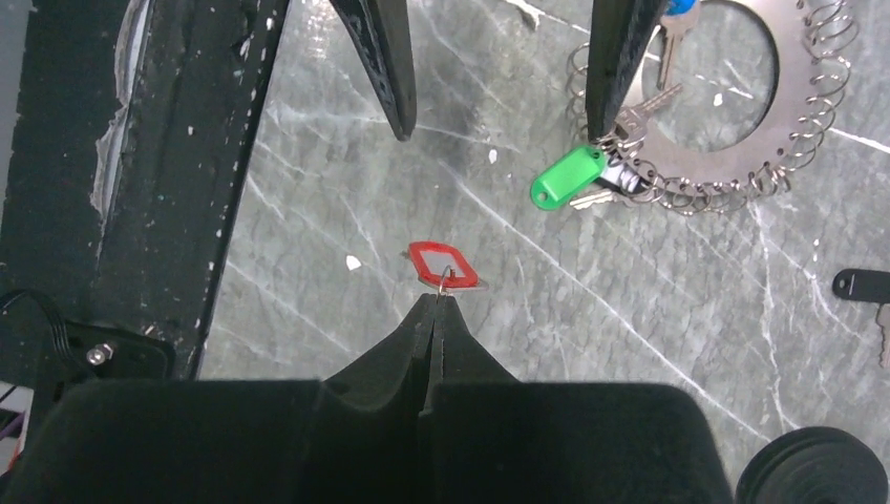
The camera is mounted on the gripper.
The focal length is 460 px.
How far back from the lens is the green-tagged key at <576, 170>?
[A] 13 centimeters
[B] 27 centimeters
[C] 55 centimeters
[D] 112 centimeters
B

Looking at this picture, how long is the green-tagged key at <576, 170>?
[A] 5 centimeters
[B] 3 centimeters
A

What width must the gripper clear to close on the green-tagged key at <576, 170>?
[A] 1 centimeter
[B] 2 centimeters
B

